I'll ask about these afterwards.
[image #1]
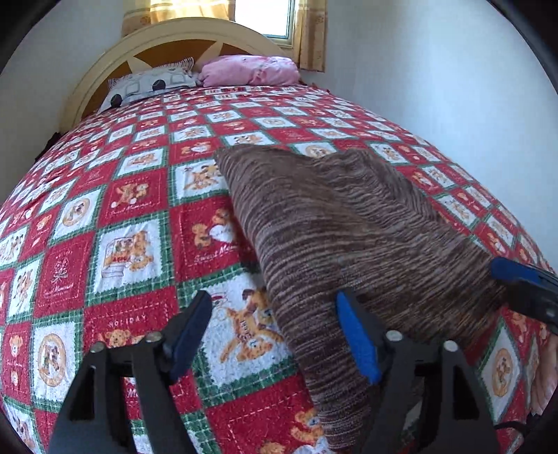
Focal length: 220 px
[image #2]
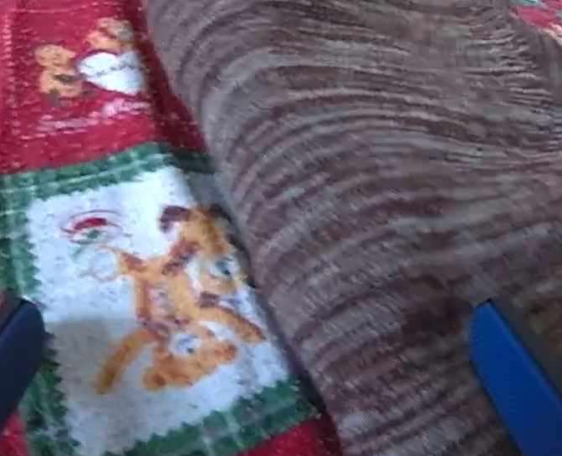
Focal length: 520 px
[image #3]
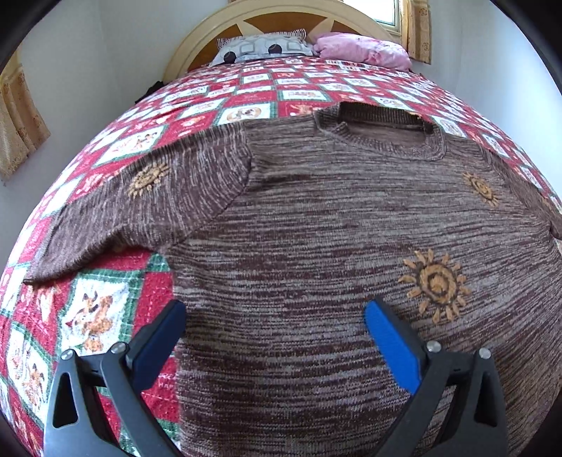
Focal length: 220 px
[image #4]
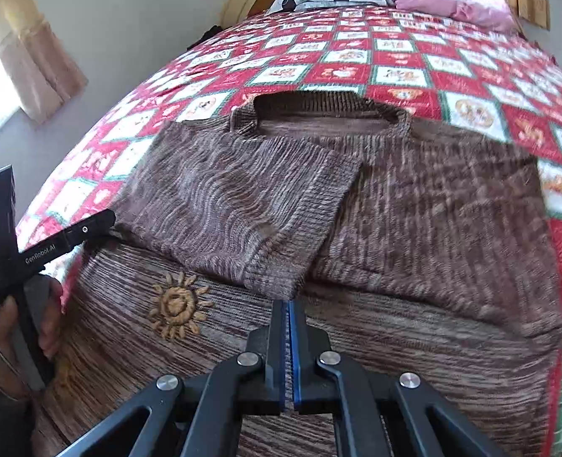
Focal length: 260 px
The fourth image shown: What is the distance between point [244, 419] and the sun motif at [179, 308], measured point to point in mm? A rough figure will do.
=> 89 millimeters
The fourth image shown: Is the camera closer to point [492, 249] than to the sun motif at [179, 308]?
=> yes
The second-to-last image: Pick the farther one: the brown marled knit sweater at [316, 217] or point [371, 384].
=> the brown marled knit sweater at [316, 217]
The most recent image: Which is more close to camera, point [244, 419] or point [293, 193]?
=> point [244, 419]
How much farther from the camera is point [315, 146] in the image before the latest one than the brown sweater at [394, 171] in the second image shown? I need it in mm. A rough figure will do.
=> 63 millimeters
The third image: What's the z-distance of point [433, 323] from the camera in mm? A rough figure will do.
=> 92 millimeters
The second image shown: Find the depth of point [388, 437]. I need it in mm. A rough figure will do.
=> 108 millimeters
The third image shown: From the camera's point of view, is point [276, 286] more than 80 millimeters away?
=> yes
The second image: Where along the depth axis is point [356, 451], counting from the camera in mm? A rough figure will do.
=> 114 millimeters
